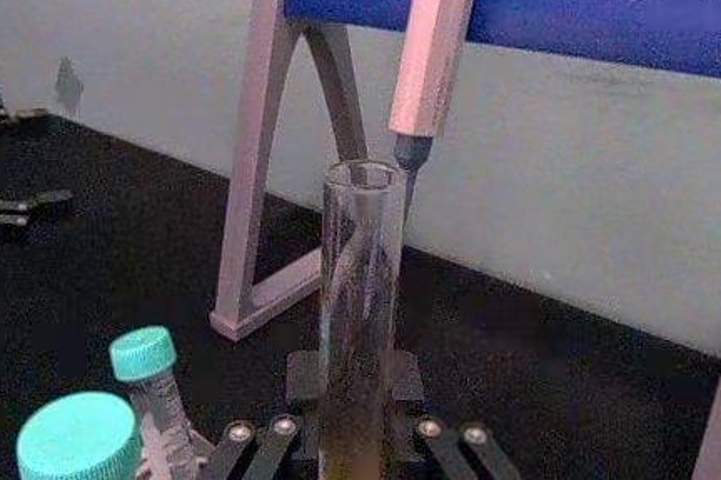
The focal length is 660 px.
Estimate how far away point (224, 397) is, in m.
0.38
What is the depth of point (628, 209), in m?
0.41
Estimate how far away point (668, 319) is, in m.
0.42
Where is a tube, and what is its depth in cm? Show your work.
Location: (361, 442)
Edge pixels: (321, 331), (393, 334)
Span in the image = sqrt((393 - 321)^2 + (334 - 331)^2) = 72 px
True span: about 1.5 cm
Depth = focal length * true span / span in the image = 660 * 1.5 / 72 = 13.8 cm
